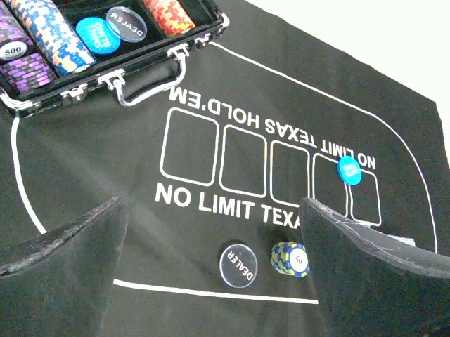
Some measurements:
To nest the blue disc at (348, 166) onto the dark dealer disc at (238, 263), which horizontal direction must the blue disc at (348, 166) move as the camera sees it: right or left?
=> left
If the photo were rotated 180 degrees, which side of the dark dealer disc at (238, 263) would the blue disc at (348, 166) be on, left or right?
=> left
